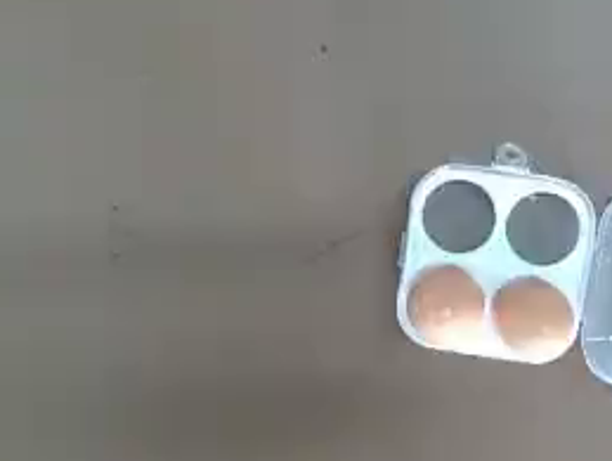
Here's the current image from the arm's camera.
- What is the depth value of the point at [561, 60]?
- roughly 50.3 cm
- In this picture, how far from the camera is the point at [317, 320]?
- roughly 54.3 cm
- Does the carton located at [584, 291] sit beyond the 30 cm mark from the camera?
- yep
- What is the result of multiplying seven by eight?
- Fifty-six
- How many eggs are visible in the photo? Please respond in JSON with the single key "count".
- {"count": 2}
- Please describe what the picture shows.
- An open, pale plastic egg holder with four compartments, two of which hold brown eggs, rests on a plain grey-brown surface.
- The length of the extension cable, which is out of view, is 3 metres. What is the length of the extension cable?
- 3 metres
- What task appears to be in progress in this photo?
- Handling eggs in a small carton
